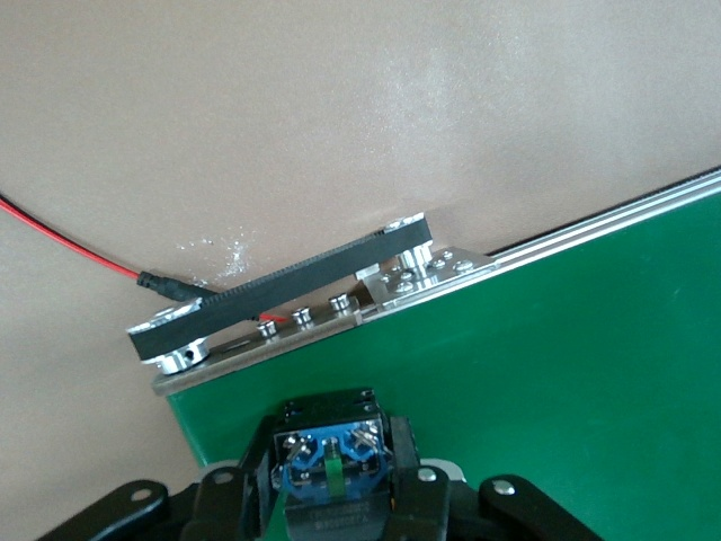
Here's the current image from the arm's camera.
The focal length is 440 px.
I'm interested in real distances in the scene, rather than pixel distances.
What's the spatial distance between point [496, 81] and point [598, 453]? 0.176 metres.
How far away from the viewer does point [53, 258] sit? 0.207 metres.
Please report the distance between the lens and point [50, 497]. 0.226 metres.
I want to know how far point [496, 81] is from the camera. 0.217 metres.
Distance of point [37, 215] from the lens? 0.203 metres.
What depth would a depth sensor at the camera report for point [598, 453]? 0.175 metres.
depth from camera for point [133, 59] 0.197 metres.
What's the range from the camera to point [513, 133]? 0.222 metres.
